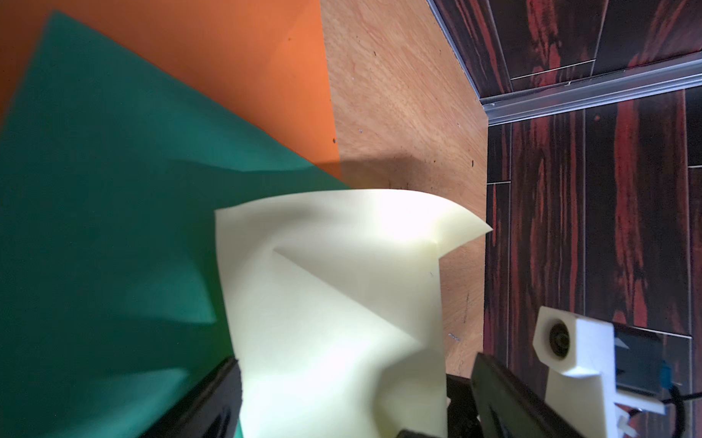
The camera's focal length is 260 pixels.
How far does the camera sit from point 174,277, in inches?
Looking through the camera, point 174,277 is about 3.3 inches away.
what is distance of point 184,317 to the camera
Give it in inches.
Measured from the camera, point 184,317 is 3.4 inches away.
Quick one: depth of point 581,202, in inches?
Point 581,202 has a depth from the camera of 17.1 inches.
